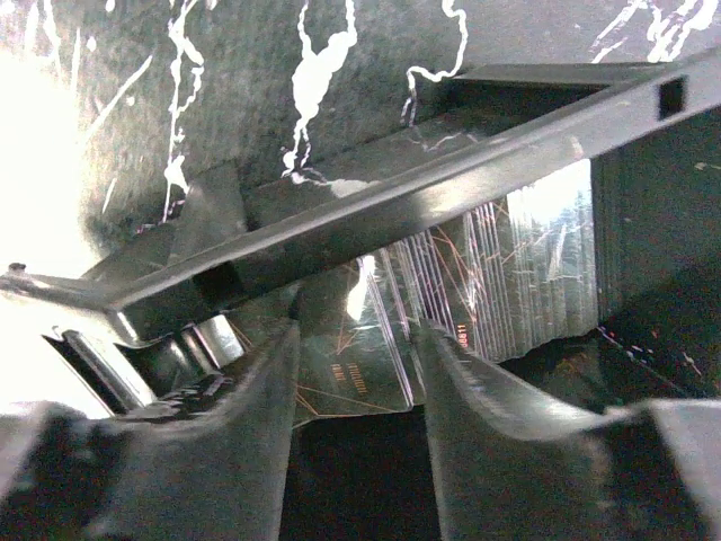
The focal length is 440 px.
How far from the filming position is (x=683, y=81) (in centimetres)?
8.1

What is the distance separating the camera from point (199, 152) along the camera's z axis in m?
0.14

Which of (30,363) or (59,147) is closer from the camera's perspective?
(59,147)

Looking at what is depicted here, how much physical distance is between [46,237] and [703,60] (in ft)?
0.55

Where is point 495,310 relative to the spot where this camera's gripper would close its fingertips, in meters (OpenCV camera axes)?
(0.053, -0.005, 0.025)

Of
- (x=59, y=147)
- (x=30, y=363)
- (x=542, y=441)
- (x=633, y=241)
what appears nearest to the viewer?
(x=542, y=441)

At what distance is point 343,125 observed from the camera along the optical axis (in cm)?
14.4

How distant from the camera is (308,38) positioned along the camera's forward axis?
5.15 inches

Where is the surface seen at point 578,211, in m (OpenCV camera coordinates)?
(0.084, -0.025, 0.173)

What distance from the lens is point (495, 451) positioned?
6.5cm

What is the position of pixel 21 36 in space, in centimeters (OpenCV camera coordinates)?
(-8.8, -6.1, 11.2)

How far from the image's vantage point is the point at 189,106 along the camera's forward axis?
12.9cm

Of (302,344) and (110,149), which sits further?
(302,344)

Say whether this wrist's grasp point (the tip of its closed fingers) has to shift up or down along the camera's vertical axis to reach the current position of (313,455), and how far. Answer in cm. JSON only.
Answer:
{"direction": "down", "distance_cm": 5.0}

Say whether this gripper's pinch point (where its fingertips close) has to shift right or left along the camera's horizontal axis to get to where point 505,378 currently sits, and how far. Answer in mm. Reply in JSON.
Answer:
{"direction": "right", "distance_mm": 32}

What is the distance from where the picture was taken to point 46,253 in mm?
133

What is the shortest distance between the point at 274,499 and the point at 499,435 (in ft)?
0.23

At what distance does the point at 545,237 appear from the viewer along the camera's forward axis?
17.4cm

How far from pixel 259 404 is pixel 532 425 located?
5.5cm

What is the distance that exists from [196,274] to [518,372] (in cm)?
14.7

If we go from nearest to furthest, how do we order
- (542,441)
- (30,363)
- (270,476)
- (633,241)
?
(542,441), (270,476), (30,363), (633,241)

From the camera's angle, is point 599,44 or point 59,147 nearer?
point 59,147

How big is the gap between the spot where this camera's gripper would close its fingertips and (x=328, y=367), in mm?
21

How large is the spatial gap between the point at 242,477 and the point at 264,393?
20 mm

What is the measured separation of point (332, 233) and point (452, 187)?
0.074 feet

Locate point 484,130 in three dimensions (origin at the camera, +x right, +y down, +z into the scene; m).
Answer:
(0.032, -0.039, 0.117)

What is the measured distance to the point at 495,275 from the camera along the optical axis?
0.17 m
